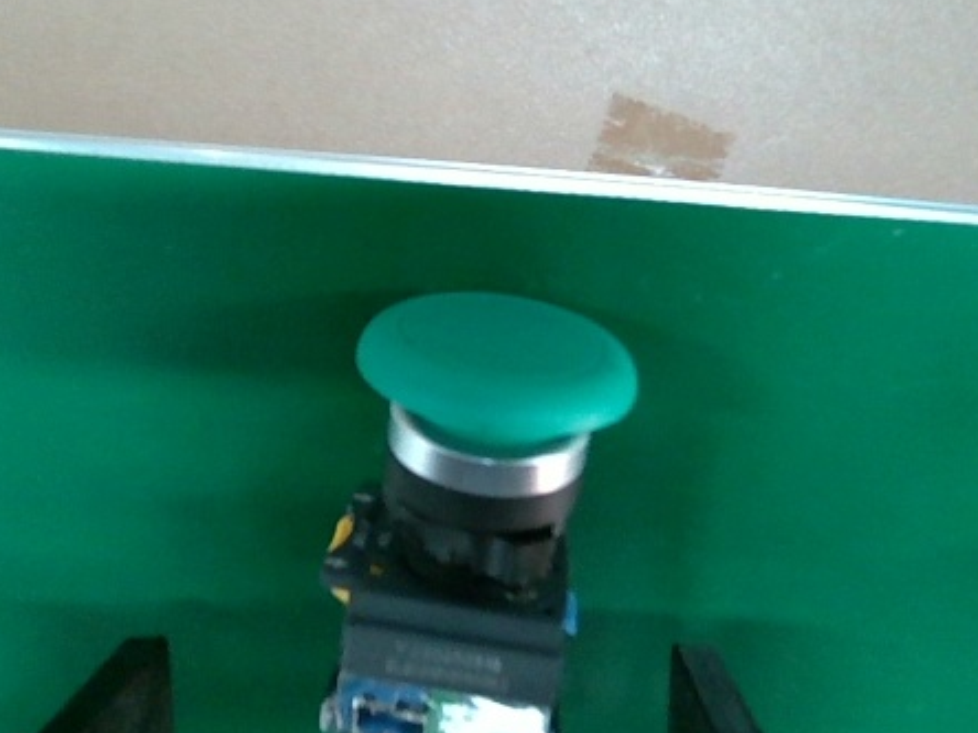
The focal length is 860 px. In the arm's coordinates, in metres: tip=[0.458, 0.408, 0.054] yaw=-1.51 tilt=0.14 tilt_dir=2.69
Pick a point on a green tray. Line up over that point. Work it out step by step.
Green tray: pixel (78, 423)
Where the gripper would land: (427, 665)
Gap right in the picture ≈ -0.058 m
Gap up in the picture ≈ 0.052 m
Picture right, in the arm's axes = (cos(yaw), sin(yaw)) = (cos(-1.51), sin(-1.51)) = (0.061, -0.998)
Picture up, in the arm's axes = (-sin(yaw), cos(yaw)) = (0.998, 0.061)
Move = gap right · picture right + gap up · picture up = -0.058 · (0.061, -0.998) + 0.052 · (0.998, 0.061) = (0.048, 0.061) m
Target = tip + move = (0.458, 0.408) + (0.048, 0.061) = (0.506, 0.469) m
Distance to move = √(0.048² + 0.061²) = 0.078 m
Lined up before moving (within 0.02 m)? 0.078 ≥ 0.02, so no
